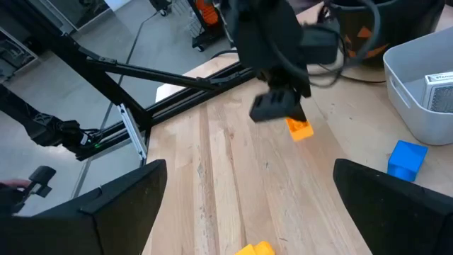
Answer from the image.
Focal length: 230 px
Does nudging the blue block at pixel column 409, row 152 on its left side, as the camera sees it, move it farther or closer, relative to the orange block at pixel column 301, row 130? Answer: farther
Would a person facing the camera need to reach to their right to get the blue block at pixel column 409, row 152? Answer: no
